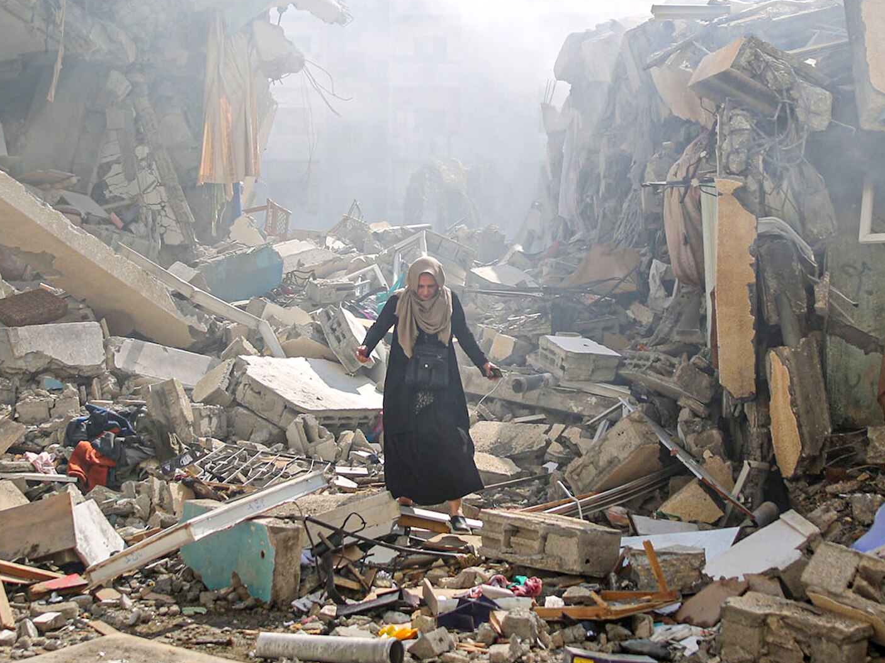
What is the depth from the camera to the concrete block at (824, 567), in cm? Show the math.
Edge pixels: (788, 596), (854, 550)
Physical size parallel to the image plane ~ 36.7 cm
Apparent size = sqrt((854 - 788)**2 + (596 - 550)**2) = 80 px
Focal length ~ 1080 px
Depth = focal length * physical size / apparent size = 1080 * 36.7 / 80 = 495.4 cm
